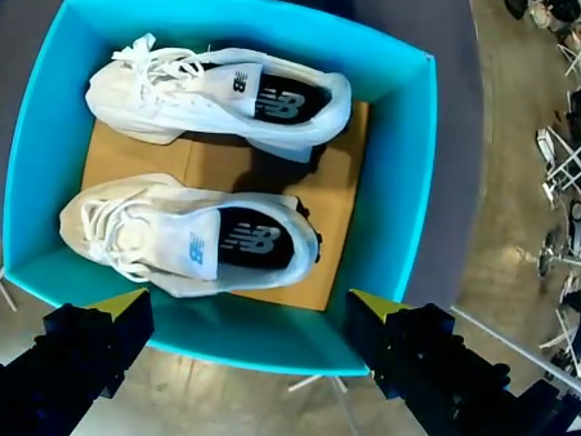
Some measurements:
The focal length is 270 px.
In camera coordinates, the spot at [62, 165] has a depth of 22.9 centimeters.
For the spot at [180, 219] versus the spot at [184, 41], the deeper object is the spot at [184, 41].
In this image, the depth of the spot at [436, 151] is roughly 35.9 centimeters.
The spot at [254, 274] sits 25.9 centimeters from the camera.
